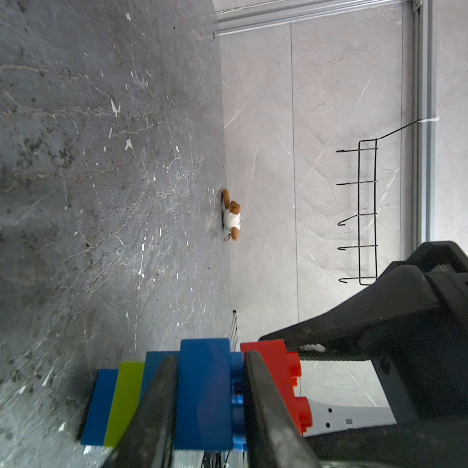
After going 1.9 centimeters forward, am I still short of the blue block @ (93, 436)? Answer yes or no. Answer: No
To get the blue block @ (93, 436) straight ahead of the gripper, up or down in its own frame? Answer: Down
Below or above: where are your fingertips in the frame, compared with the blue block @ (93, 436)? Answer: Above
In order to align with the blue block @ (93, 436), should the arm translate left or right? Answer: Left
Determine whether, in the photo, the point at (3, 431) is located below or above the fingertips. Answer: Below
